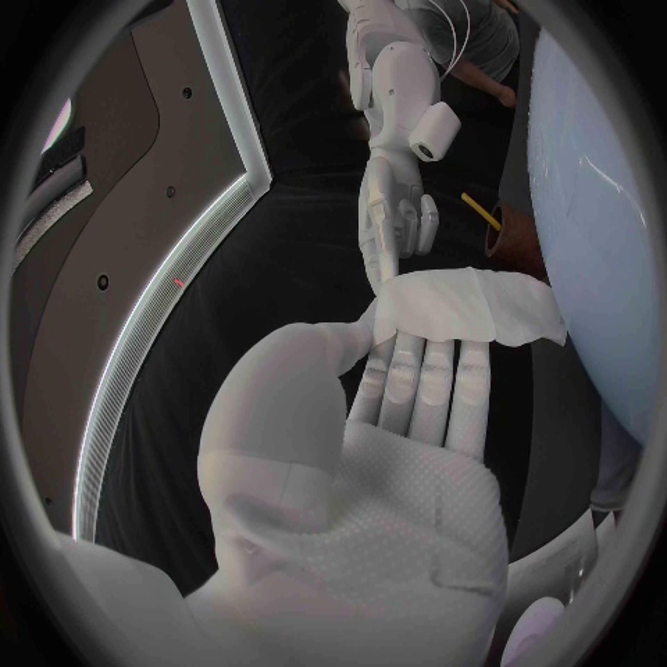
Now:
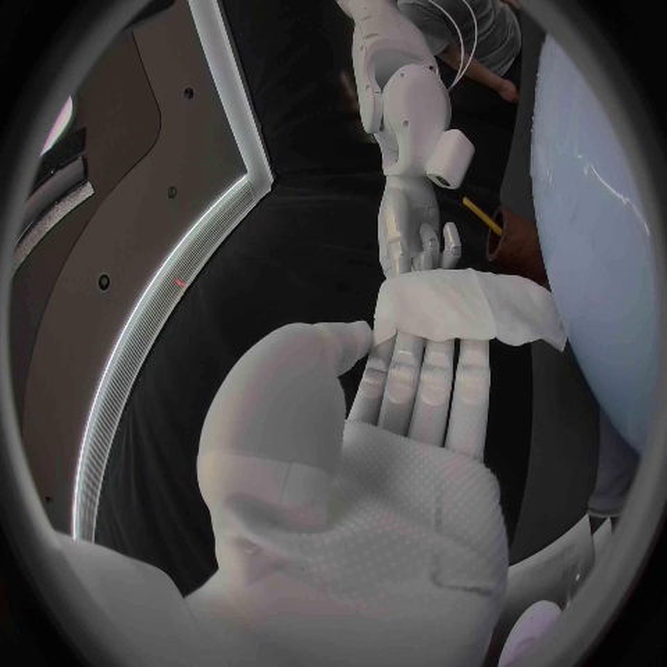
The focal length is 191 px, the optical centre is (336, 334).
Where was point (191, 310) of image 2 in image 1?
[190, 310]
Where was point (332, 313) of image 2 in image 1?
[332, 312]
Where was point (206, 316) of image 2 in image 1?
[205, 316]
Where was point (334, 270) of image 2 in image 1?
[333, 269]
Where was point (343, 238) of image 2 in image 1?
[342, 237]
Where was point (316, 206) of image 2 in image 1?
[314, 205]
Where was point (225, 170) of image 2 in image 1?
[224, 169]
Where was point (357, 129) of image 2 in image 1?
[355, 128]
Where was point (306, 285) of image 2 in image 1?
[305, 284]
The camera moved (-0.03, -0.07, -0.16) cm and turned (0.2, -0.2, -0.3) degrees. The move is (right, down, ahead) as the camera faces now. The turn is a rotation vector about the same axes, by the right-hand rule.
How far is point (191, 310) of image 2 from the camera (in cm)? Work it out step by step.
Match in image 1: (190, 310)
Lens distortion: too large to triangulate
Depth ~ 99.3 cm
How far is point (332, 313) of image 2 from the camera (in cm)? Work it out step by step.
Match in image 1: (332, 312)
Lens distortion: small
Corrected for the turn = (332, 312) rotated by (-0.2, 0.2, 0.3) degrees = (333, 313)
Parallax in x = 333 - 332 = 1 px, too small to triangulate
Depth ~ 70.7 cm
